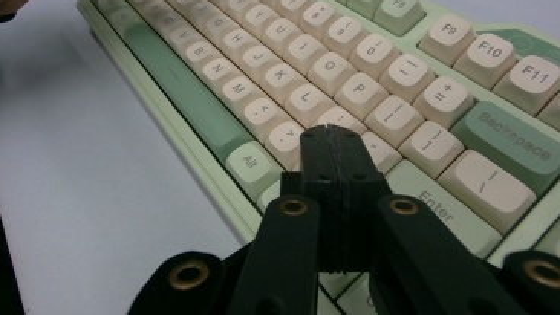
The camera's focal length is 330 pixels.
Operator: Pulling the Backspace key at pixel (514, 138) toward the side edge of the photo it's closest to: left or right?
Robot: right
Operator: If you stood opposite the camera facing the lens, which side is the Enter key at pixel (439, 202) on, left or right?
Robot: left
